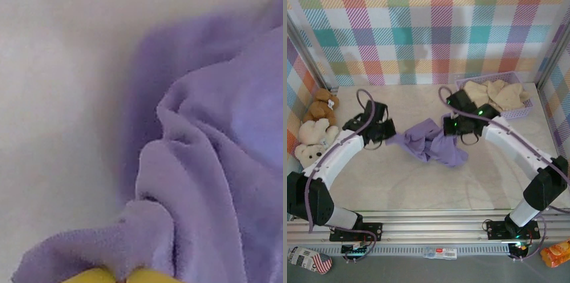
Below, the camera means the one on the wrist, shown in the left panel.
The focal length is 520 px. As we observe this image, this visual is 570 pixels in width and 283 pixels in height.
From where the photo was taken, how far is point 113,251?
95 mm

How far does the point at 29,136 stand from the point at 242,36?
122 mm

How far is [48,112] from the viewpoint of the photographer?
24.1 centimetres

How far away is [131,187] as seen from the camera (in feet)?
0.841

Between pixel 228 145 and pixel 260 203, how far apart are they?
24 millimetres

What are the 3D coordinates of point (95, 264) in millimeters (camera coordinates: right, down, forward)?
(-9, 23, 98)

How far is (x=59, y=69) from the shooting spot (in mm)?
242

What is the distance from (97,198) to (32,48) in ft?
0.253

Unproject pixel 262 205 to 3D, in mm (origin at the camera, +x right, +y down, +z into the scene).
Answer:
(44, 23, 195)

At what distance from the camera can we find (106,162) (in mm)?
252

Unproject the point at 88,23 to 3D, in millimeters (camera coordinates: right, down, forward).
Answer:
(-26, -57, 247)

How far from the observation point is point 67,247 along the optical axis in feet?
0.341

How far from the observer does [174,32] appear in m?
0.261

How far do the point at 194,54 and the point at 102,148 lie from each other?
0.067 m

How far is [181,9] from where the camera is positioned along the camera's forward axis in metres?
0.264

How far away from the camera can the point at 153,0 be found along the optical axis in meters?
0.259
